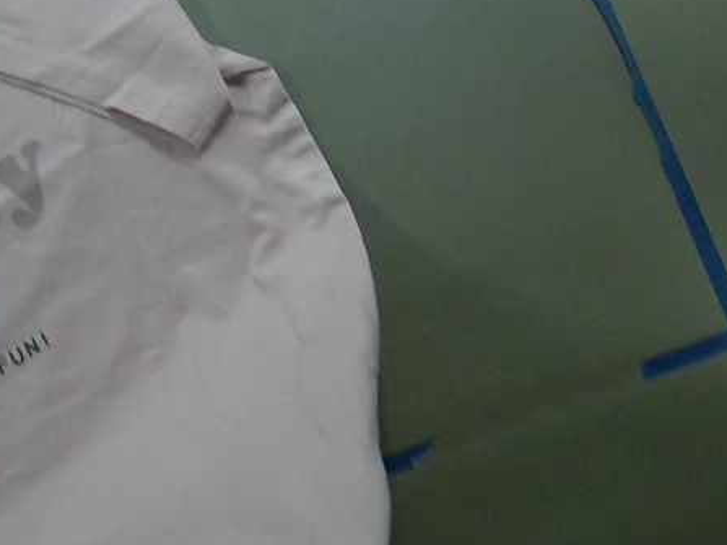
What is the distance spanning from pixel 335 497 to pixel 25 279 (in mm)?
206

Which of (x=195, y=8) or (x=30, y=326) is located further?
(x=195, y=8)

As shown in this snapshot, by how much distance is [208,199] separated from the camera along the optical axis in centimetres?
40.3

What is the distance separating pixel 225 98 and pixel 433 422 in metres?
0.208

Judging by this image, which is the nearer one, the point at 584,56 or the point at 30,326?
the point at 30,326

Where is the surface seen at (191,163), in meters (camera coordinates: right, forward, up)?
(-0.095, 0.406, 0.060)

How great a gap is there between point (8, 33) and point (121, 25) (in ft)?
0.218

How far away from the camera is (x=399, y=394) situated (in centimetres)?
41.4

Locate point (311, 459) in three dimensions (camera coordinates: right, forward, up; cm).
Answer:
(-2.4, 34.9, -8.6)

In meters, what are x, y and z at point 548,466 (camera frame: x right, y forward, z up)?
(0.098, 0.410, -0.103)

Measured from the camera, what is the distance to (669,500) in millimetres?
402

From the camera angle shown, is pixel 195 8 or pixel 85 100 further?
pixel 195 8

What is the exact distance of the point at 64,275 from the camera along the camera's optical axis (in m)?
0.401

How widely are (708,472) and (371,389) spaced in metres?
0.186

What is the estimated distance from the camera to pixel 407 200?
0.424m

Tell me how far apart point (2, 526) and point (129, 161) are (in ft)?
0.663

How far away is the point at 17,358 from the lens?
1.303 ft

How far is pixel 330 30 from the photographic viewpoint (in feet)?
1.420

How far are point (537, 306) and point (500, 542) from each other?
0.415ft

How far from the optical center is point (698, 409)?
405mm

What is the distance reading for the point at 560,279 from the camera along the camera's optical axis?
42.0cm
